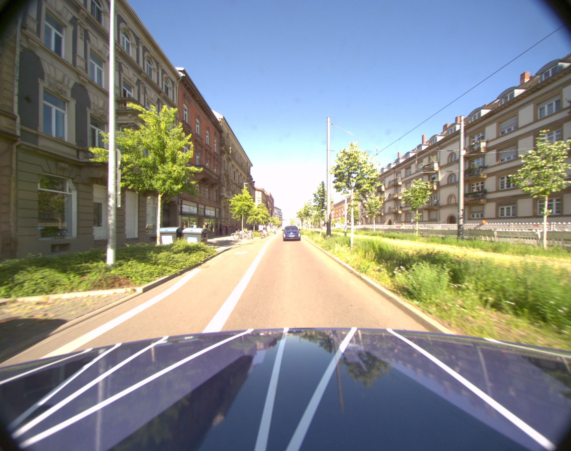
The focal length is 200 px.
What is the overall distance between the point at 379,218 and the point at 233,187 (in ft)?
130

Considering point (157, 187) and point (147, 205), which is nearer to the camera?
point (157, 187)

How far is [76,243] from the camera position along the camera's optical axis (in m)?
10.5

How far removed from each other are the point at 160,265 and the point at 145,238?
444 inches

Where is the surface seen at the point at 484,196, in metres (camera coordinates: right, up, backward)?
(24.85, 3.89, -25.23)

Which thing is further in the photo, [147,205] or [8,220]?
[147,205]

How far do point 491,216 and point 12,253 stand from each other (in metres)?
39.4

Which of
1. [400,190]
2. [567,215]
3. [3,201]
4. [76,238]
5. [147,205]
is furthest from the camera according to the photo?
[400,190]

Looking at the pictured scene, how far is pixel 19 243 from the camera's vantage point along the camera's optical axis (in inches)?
327

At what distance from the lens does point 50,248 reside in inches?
369

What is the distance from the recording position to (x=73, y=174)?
34.0ft

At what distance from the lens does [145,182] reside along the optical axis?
973 cm

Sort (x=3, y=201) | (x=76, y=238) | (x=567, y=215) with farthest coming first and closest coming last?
1. (x=567, y=215)
2. (x=76, y=238)
3. (x=3, y=201)

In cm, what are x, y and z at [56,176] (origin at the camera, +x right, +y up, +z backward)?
(-1106, 245, -963)

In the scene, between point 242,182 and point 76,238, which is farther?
point 242,182

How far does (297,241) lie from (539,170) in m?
16.6

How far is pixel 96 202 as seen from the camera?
473 inches

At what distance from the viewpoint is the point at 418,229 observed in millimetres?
20287

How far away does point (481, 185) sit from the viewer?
25850mm

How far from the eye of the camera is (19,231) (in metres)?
8.32

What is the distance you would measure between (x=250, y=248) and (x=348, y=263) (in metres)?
9.16

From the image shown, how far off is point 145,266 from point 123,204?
9922 mm

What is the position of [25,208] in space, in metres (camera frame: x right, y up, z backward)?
(-11.00, 0.80, -8.46)
